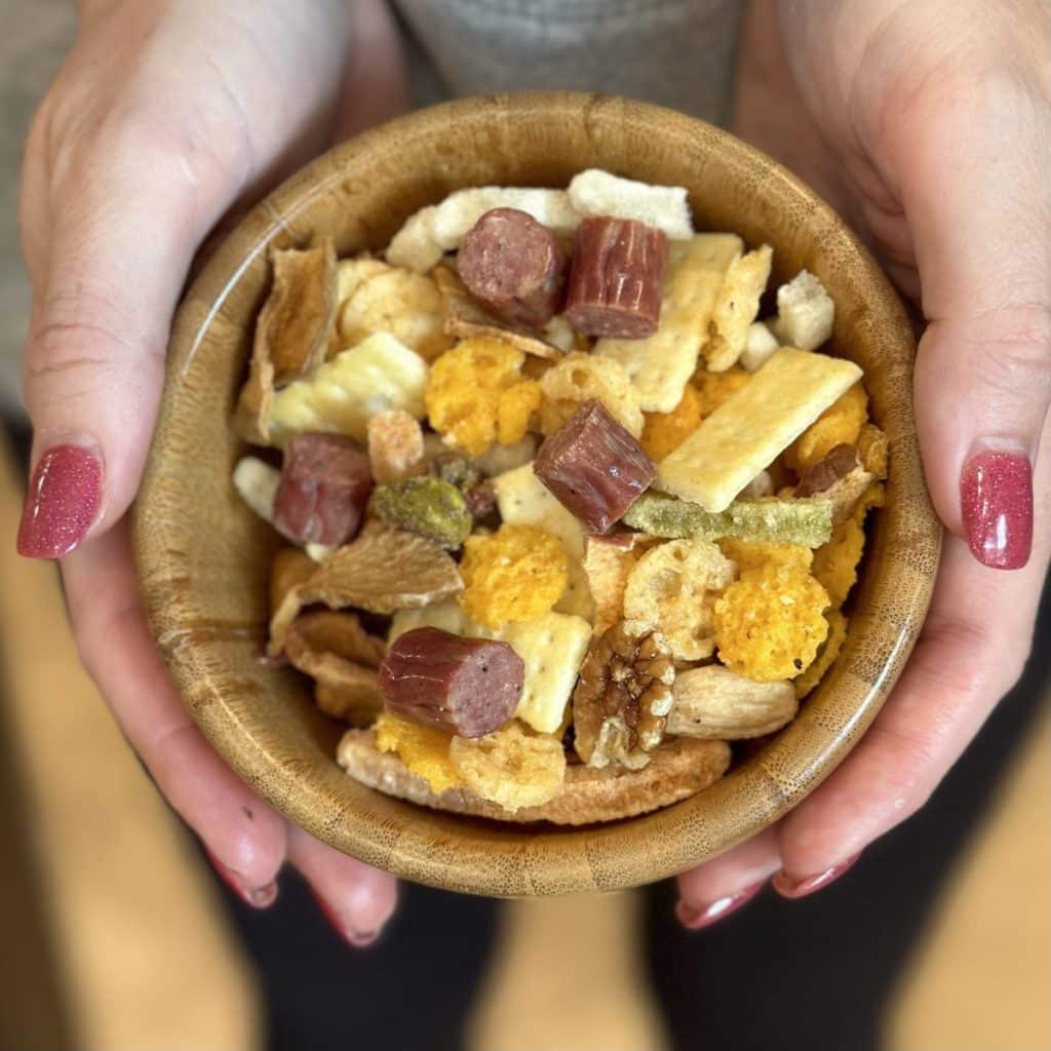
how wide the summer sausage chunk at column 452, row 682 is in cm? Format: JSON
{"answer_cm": 1.7}

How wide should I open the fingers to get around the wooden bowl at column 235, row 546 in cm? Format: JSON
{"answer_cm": 15.8}

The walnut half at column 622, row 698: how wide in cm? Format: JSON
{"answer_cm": 1.8}

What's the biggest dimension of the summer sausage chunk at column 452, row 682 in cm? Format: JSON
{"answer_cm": 2.6}

